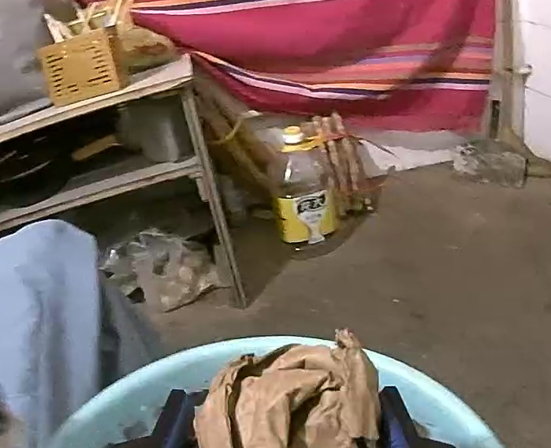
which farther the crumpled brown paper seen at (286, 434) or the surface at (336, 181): the surface at (336, 181)
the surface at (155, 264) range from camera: 1.17 meters
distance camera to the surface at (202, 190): 1.01 meters
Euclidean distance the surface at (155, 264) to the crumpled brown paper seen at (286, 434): 1.10 meters
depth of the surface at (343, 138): 1.36 meters
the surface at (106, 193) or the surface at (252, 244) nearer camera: the surface at (106, 193)
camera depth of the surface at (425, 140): 1.56 meters
